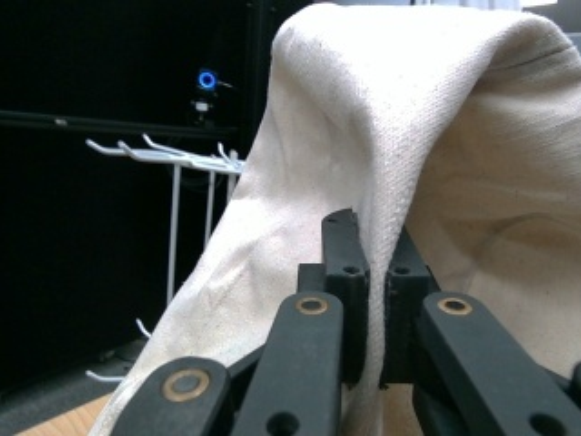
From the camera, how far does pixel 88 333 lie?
1.573 m

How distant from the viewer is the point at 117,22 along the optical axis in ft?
4.452

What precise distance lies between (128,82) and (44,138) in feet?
1.091

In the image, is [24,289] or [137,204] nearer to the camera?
[24,289]

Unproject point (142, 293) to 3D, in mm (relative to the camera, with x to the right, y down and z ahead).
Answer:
(-607, 312, 1691)

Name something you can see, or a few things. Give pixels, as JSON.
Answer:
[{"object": "cap", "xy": [431, 182]}]

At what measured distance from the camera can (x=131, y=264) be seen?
5.317ft

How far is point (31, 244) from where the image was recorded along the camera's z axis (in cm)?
134.1

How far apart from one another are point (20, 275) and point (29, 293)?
0.248 ft

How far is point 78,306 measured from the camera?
1.516 m

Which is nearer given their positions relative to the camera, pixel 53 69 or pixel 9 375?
pixel 53 69

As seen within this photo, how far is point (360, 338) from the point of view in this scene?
8.1cm

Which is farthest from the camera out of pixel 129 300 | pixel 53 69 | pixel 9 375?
pixel 129 300

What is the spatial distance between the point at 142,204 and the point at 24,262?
42.1 cm

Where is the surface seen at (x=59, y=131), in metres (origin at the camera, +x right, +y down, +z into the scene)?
(-0.720, -0.270, 1.294)

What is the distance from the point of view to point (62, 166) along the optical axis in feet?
4.392

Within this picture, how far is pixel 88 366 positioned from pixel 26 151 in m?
0.929

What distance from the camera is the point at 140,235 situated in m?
1.611
